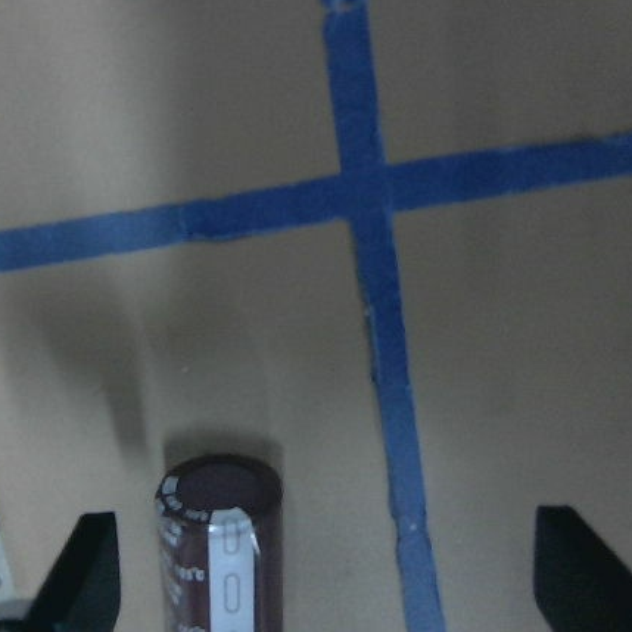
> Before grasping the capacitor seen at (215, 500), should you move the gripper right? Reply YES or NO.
NO.
